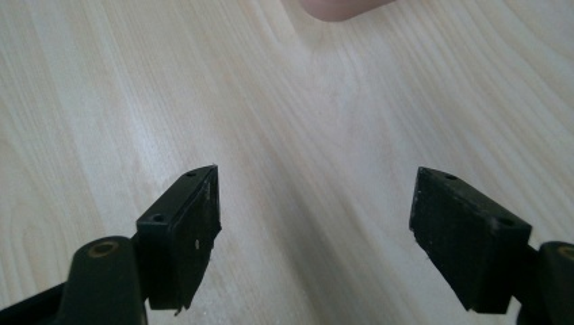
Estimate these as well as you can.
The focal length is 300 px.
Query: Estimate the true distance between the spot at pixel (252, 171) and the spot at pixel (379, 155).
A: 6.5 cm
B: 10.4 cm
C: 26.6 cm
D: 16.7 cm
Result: A: 6.5 cm
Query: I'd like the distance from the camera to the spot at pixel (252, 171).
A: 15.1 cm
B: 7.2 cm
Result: A: 15.1 cm
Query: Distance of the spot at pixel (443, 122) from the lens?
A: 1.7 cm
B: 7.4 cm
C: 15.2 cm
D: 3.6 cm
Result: C: 15.2 cm
